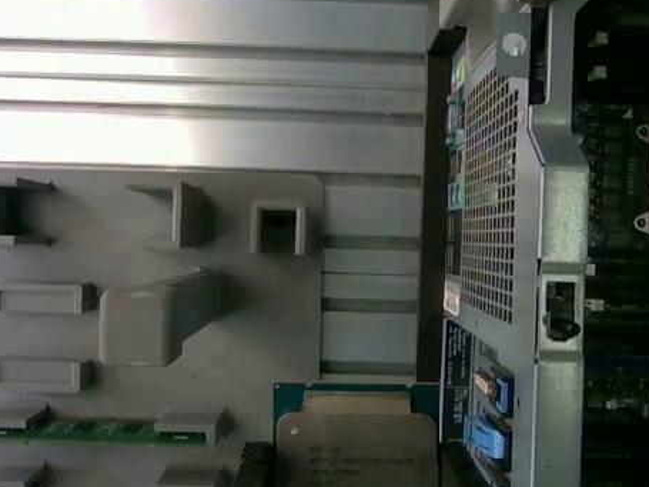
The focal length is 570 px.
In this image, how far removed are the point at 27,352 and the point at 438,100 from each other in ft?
0.977

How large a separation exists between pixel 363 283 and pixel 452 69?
0.143 m

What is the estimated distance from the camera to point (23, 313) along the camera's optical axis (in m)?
0.355

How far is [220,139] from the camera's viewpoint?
14.13 inches

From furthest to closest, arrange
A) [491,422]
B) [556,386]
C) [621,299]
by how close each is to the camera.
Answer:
[621,299], [491,422], [556,386]

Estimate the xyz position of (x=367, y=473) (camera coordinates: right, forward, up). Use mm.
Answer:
(11, 144, -58)

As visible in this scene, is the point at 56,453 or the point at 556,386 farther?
the point at 56,453

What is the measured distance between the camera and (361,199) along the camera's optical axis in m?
0.359

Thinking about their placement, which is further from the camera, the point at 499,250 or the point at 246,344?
the point at 246,344

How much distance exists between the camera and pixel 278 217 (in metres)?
0.336

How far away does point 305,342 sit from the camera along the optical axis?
0.355 metres

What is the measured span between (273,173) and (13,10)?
19.9 cm

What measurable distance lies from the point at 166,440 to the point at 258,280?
0.107 m

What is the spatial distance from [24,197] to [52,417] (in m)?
0.138

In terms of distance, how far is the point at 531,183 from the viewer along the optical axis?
19.8 centimetres

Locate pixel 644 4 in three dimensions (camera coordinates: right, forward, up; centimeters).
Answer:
(18.4, 31.3, 13.7)

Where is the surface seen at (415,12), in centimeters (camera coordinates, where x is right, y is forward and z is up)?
(5.9, 35.6, 14.9)

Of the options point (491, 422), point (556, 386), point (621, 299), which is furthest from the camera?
point (621, 299)

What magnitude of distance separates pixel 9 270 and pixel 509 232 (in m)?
0.302

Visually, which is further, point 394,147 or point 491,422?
point 394,147

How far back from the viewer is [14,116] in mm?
361

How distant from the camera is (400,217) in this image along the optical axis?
1.178ft

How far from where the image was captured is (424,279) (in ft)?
1.121
